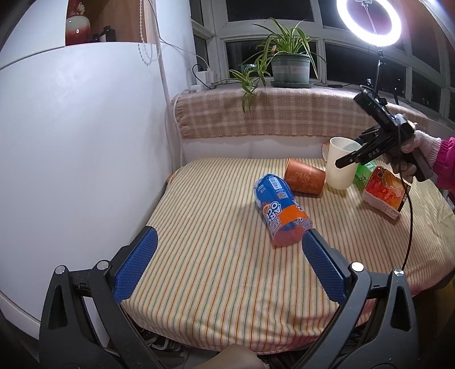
**What does the orange paper cup at (302, 177) measure across? Reply in plain English.**
That'd be about 2.2 in.

**ok so the potted plant at (288, 46) and the white cup at (338, 178), which one is further away from the camera in this shot
Reply in plain English.**
That's the potted plant.

